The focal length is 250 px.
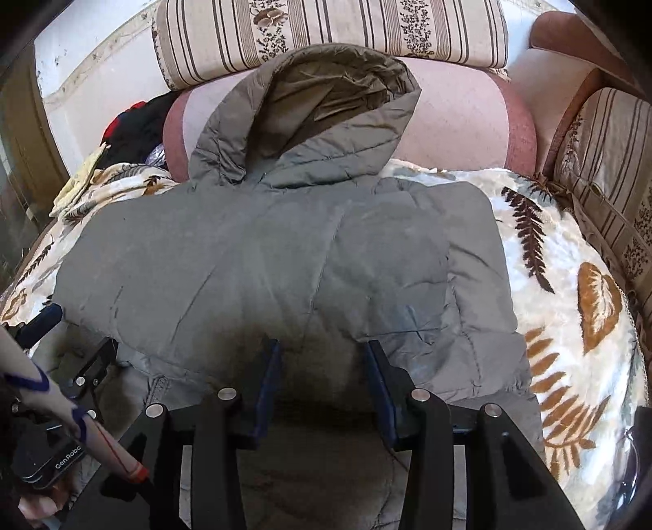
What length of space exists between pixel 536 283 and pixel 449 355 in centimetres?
17.5

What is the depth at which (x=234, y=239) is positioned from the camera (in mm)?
164

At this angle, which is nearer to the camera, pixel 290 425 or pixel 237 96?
pixel 290 425

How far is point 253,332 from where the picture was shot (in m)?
0.126

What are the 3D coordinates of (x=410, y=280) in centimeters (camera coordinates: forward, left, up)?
(13.3, -4.9, 0.0)

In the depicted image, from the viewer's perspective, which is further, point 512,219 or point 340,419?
point 512,219

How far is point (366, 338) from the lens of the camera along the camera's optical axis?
12.2 centimetres

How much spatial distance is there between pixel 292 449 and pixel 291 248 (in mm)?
119

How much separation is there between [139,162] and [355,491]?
28.89 inches

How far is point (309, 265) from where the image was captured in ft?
0.472

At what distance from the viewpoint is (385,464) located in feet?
0.346

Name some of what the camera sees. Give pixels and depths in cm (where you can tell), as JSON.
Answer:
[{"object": "pink bolster", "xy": [457, 118], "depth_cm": 31.7}, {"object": "cream blanket", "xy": [571, 285]}]

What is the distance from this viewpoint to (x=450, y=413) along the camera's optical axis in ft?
0.204

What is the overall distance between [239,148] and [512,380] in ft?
1.201

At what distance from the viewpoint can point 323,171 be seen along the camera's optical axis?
0.275 metres

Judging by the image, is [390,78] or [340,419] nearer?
[340,419]

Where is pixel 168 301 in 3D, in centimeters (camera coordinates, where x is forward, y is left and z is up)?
(13.6, 9.7, -1.3)

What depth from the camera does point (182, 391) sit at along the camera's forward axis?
137 millimetres
